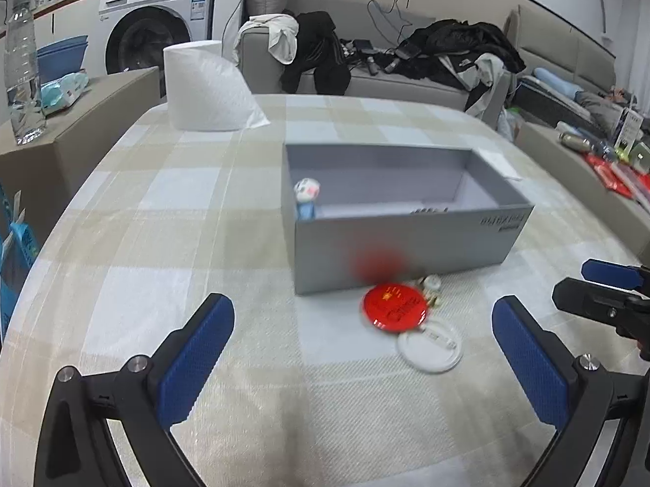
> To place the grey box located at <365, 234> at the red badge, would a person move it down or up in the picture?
Down
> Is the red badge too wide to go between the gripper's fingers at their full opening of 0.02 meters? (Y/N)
Y
